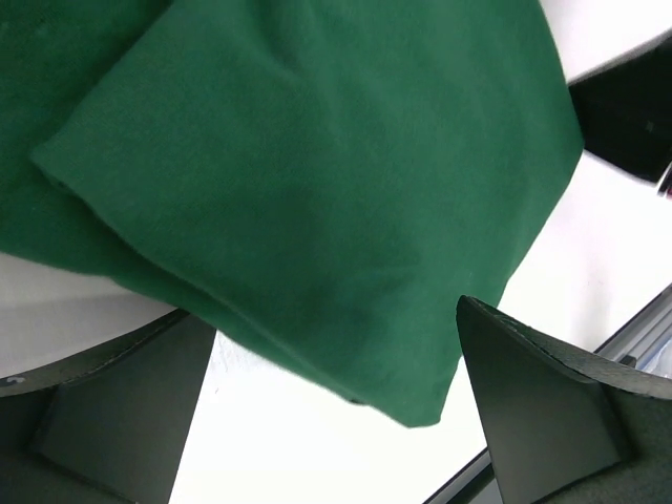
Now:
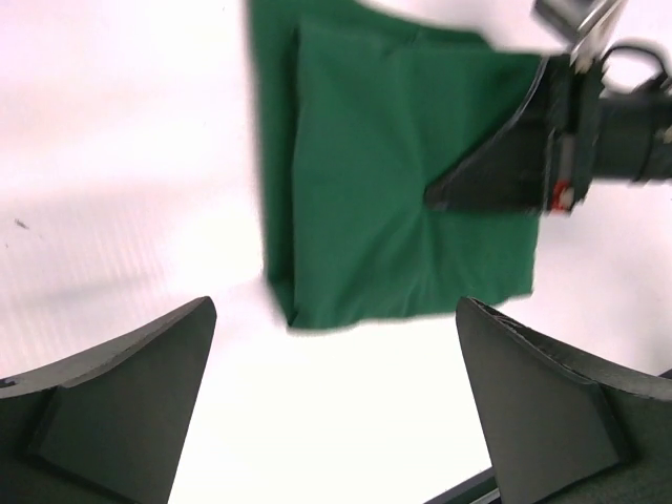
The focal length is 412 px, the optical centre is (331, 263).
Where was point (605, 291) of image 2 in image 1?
[564, 280]
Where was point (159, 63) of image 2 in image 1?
out of view
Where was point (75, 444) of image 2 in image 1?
on the gripper
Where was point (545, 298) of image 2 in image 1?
[513, 293]
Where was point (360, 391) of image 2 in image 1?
[274, 458]
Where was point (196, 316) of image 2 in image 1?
on the gripper
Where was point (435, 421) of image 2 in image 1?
[372, 469]
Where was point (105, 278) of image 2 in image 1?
out of view
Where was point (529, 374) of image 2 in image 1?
on the gripper
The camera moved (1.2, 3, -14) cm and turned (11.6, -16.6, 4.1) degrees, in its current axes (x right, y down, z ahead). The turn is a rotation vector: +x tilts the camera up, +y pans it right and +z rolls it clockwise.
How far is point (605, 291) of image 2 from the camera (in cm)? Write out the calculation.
In image 1: (564, 280)
Lens distortion: too large to triangulate
Depth by eye ≈ 39.9 cm
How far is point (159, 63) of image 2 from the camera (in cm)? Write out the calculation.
In image 1: out of view, so can't triangulate
Depth by eye ≈ 25.2 cm
